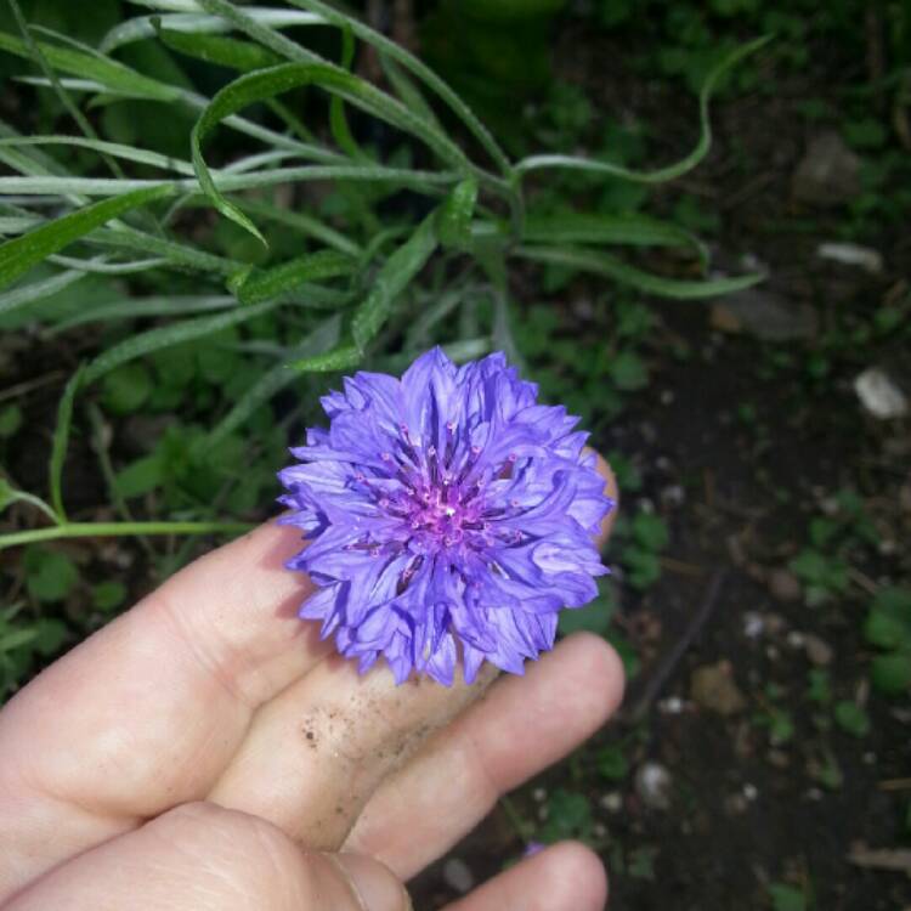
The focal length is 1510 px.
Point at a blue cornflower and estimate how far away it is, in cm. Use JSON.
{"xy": [445, 518], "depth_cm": 20.6}
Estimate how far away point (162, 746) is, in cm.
22.1
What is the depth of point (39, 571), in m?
0.295
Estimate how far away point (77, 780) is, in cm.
21.5
